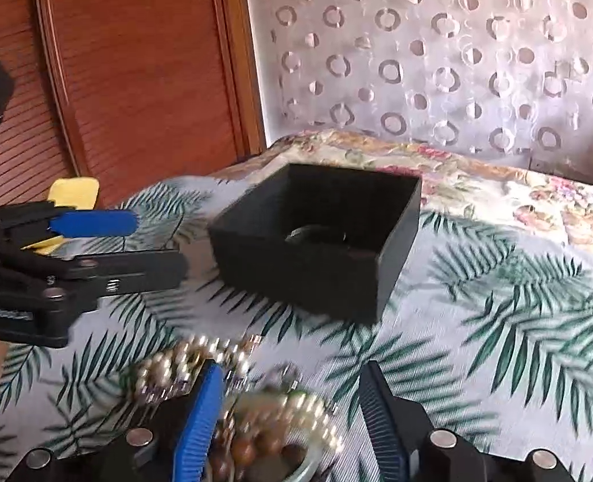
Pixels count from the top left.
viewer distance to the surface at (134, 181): 39.2 in.
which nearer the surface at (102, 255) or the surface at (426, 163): The surface at (102, 255).
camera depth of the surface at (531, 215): 34.2 in.
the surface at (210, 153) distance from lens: 50.2 in.
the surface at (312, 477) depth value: 5.1 in.
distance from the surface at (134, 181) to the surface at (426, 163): 39.2 in.
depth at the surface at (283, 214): 13.0 in.
